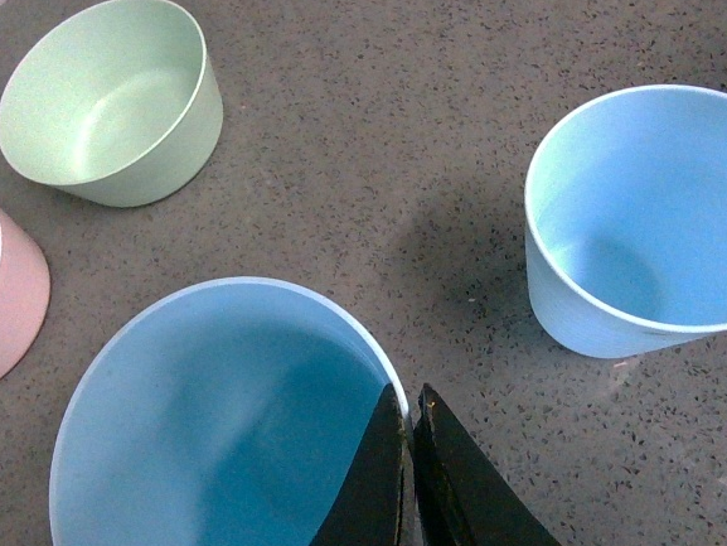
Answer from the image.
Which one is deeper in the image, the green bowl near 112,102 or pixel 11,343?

the green bowl near 112,102

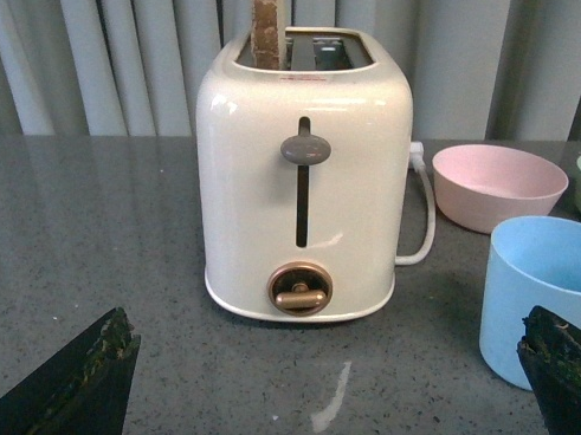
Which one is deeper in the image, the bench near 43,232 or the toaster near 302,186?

the bench

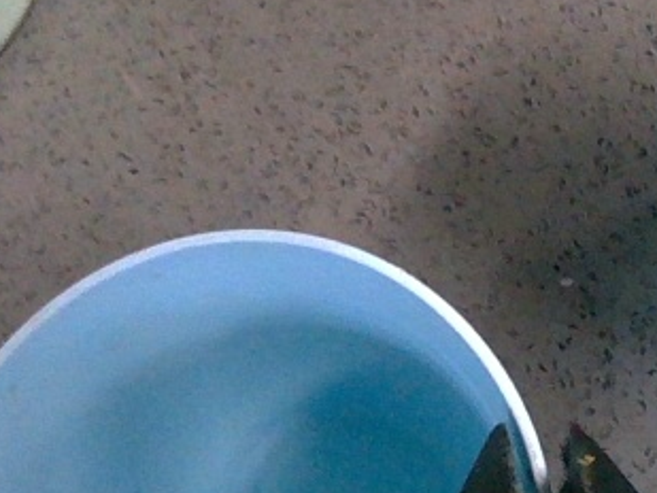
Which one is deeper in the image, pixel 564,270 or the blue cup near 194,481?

pixel 564,270

